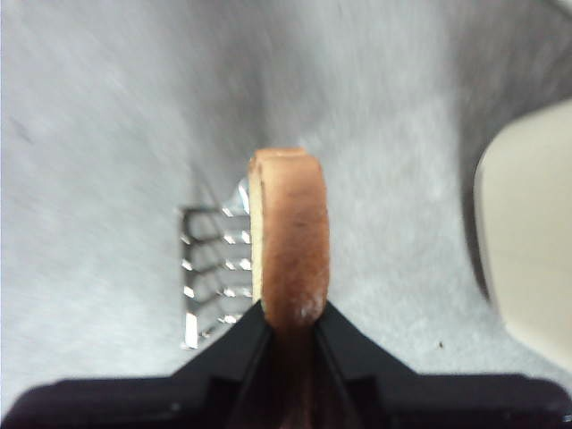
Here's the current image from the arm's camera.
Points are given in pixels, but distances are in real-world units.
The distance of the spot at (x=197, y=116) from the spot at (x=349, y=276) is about 15.7 centimetres.
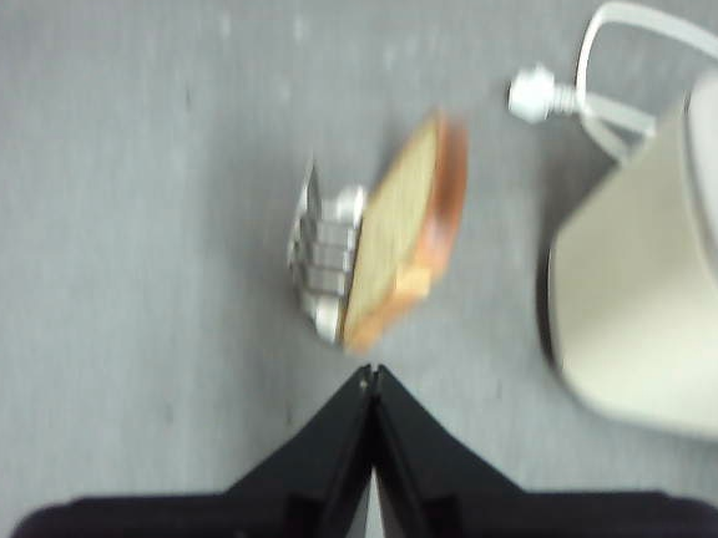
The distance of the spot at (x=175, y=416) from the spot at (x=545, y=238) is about 30.9 centimetres.
